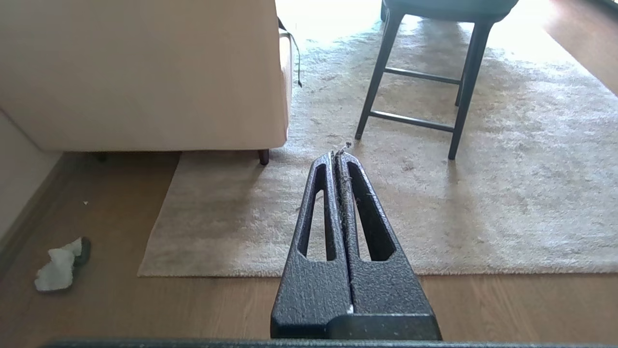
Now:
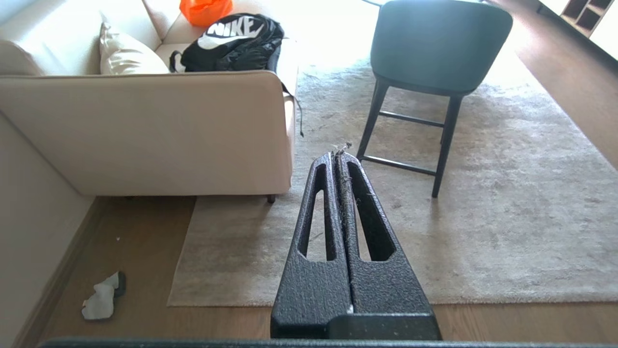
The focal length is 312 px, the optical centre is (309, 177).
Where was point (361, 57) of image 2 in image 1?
[365, 22]
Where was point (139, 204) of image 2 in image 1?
[113, 166]
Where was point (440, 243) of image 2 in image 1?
[460, 207]
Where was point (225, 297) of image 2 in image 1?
[208, 265]
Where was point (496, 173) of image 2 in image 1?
[519, 134]
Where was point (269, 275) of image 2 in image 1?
[260, 241]
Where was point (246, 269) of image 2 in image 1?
[234, 235]
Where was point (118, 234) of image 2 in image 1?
[86, 197]
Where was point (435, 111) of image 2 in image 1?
[448, 73]
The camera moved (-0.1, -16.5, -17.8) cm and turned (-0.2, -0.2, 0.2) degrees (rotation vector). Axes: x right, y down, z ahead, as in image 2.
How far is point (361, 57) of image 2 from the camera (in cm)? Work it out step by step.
Same point in image 1: (365, 22)
Lens distortion: small
Without the rotation = (365, 22) rotated by (0.2, 0.2, -0.2) degrees = (366, 20)
Shift in y = 20 − 57 = -37 px
Pixels from centre = 20 − 177 = -157 px
Depth = (focal length × move down − pixels from centre × move ahead) ÷ shift = (312 × (-16.5) − (-157) × (-17.8)) ÷ (-37) = (-5148 − 2794.6) ÷ (-37) = -7942.6 ÷ (-37) = 214.7 cm
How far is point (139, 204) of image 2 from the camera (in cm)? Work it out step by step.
Same point in image 1: (113, 166)
Lens distortion: small
Without the rotation = (113, 166) rotated by (0.2, 0.2, -0.2) degrees = (114, 166)
Shift in y = 166 − 204 = -38 px
Pixels from centre = 166 − 177 = -11 px
Depth = (focal length × move down − pixels from centre × move ahead) ÷ shift = (312 × (-16.5) − (-11) × (-17.8)) ÷ (-38) = (-5148 − 195.8) ÷ (-38) = -5343.8 ÷ (-38) = 140.6 cm
